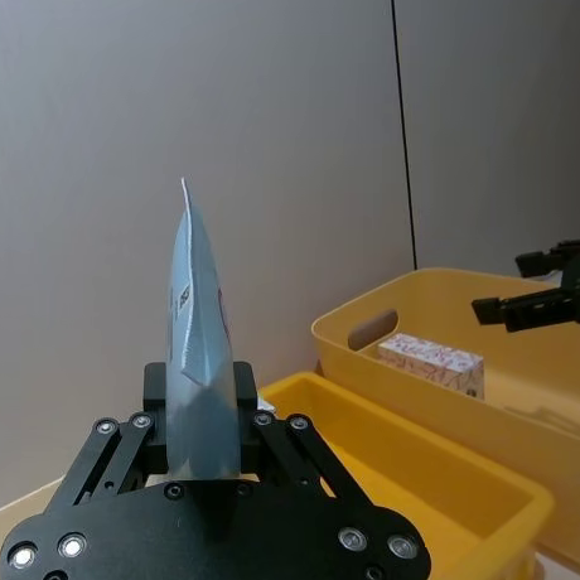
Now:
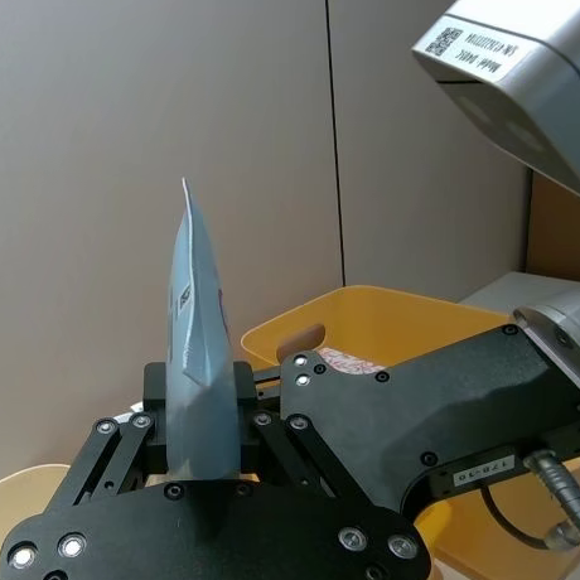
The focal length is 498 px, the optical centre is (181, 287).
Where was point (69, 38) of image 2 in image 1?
[135, 31]
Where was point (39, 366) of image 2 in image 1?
[116, 355]
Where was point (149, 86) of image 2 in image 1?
[213, 73]
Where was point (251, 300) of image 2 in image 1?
[321, 286]
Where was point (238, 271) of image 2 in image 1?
[307, 257]
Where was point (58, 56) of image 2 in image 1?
[125, 49]
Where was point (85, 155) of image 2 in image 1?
[153, 146]
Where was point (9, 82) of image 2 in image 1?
[80, 79]
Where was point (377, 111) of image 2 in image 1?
[448, 84]
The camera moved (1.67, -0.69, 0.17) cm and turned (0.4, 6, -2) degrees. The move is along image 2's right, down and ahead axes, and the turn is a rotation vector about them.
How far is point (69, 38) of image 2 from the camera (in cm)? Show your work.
In image 1: (135, 31)
Lens distortion: small
Without the rotation = (135, 31) rotated by (-0.4, -6, 2) degrees = (91, 29)
Disparity in x = 91 - 69 = 22 px
Pixels from centre = 91 - 181 = -90 px
Depth = (focal length · move right - pixels from centre · move ahead) / disparity = (498 · 1.67 - (-90) · 0.17) / 22 = (831.66 - (-15.3)) / 22 = 846.96 / 22 = 38.5 cm
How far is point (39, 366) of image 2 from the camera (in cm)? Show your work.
In image 1: (116, 355)
Lens distortion: small
Without the rotation = (116, 355) rotated by (-0.4, -6, 2) degrees = (59, 357)
Disparity in x = 59 - 39 = 20 px
Pixels from centre = 59 - 181 = -122 px
Depth = (focal length · move right - pixels from centre · move ahead) / disparity = (498 · 1.67 - (-122) · 0.17) / 20 = (831.66 - (-20.74)) / 20 = 852.4 / 20 = 42.6 cm
